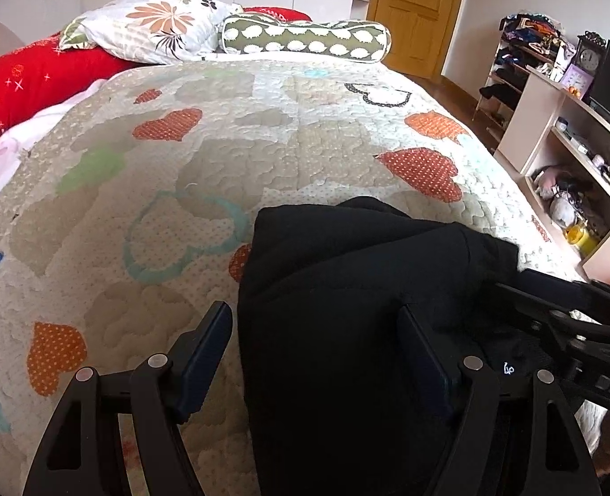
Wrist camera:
Operator: The black pants at column 339, row 305 or the pillows at column 155, row 28, farther from camera? Tell me briefly.
Robot: Probably the pillows.
Operator: What is the Euclidean distance between the quilt at column 227, row 136 and the black pants at column 339, row 305? A rough figure will do. Tell me briefly.
Robot: roughly 9in
Operator: Which lies at a shorter distance from the camera: pixel column 104, row 334 or pixel column 144, row 51? Answer in a sentence.
Robot: The nearer one is pixel column 104, row 334.
Operator: Which is closest to the camera between pixel column 138, row 228 and pixel column 383, row 302? Tell me briefly.
Robot: Pixel column 383, row 302, I think.
Operator: Given the quilt at column 227, row 136 and pixel column 393, row 380, return the one farther from the camera. Tell me briefly.
Robot: Probably the quilt at column 227, row 136.
Operator: Tell me the distance between the camera and pixel column 328, row 178. A rough figure will do. Tell me briefly.
Robot: 9in, roughly.
Operator: How far from the camera would you say pixel column 220, row 218 is? A rough figure will do. Tell me briefly.
Robot: About 8in.
